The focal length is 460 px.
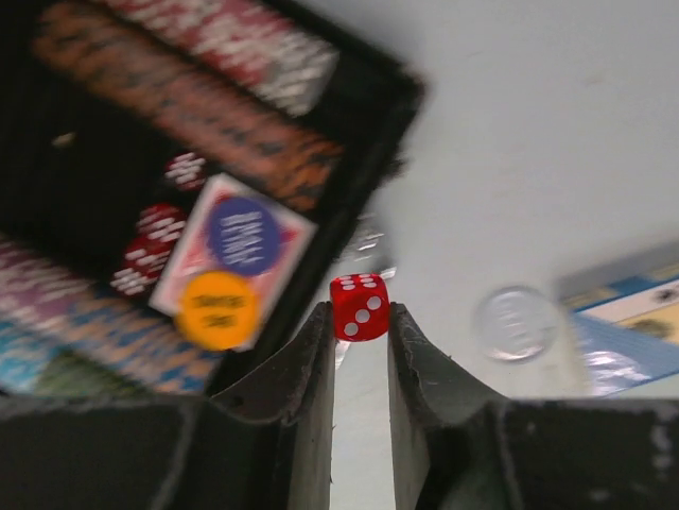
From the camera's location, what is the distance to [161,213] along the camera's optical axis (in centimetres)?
27.7

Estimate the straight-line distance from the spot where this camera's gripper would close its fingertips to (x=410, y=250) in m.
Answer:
0.152

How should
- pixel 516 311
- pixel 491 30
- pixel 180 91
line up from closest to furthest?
pixel 180 91, pixel 491 30, pixel 516 311

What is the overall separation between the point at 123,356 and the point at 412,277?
0.181m

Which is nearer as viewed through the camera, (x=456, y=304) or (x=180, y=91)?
(x=180, y=91)

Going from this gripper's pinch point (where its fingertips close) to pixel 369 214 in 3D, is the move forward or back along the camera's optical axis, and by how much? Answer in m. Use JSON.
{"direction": "forward", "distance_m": 0.143}

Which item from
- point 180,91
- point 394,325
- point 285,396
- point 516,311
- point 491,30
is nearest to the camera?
point 285,396

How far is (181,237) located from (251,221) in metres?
0.045

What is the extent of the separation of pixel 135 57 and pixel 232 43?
0.052 meters

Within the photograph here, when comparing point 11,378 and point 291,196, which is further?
point 11,378

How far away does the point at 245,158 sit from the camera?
9.72 inches

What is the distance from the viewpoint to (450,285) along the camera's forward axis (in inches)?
11.72

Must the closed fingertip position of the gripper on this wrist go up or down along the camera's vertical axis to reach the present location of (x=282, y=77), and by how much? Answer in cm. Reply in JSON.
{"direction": "up", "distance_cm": 11.0}

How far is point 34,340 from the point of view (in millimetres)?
282

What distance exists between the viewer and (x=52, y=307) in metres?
0.271

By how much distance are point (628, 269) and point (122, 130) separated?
331 mm

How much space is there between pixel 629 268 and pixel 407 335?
248mm

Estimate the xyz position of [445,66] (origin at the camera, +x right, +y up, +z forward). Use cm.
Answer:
(6.4, 11.4, 27.1)

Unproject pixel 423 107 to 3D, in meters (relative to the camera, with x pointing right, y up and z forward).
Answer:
(0.052, 0.090, 0.277)

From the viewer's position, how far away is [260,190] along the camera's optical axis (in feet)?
0.881

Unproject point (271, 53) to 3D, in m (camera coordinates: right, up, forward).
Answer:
(-0.035, 0.102, 0.234)

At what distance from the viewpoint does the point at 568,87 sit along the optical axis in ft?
0.878

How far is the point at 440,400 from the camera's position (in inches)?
2.80

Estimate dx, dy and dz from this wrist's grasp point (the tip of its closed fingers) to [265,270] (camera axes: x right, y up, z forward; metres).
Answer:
(-0.051, 0.009, 0.126)

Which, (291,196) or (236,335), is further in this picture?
(236,335)

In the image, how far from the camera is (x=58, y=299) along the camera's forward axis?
0.273 meters

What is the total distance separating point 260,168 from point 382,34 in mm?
111
